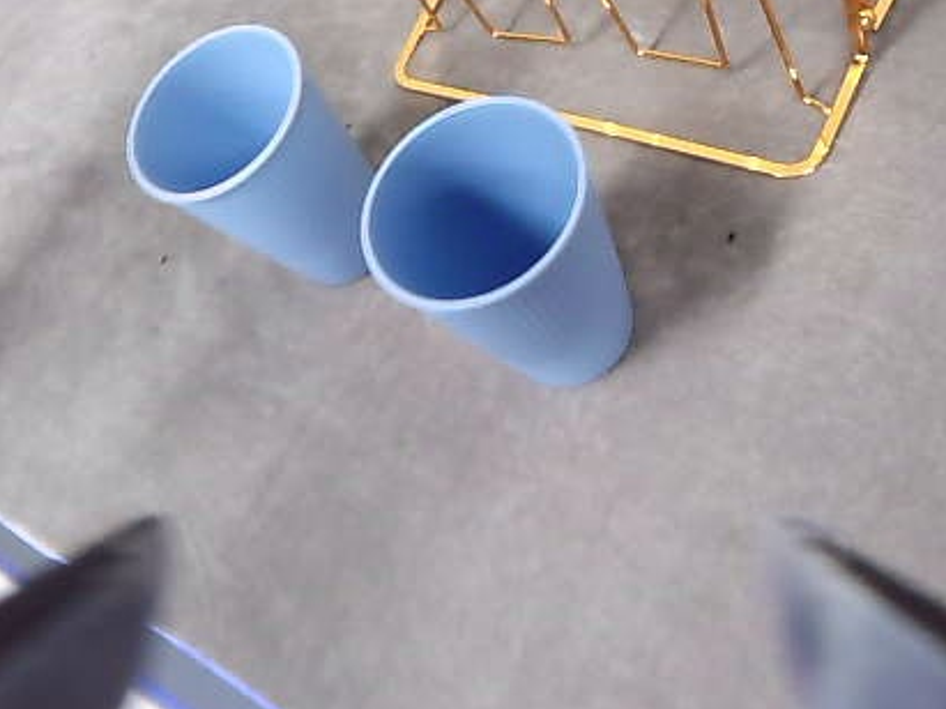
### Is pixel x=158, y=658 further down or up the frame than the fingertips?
down

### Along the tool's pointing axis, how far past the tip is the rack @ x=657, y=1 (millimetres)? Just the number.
402

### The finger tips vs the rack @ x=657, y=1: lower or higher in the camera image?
lower

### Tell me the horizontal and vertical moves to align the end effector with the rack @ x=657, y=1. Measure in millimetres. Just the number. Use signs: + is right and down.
[80, -45]

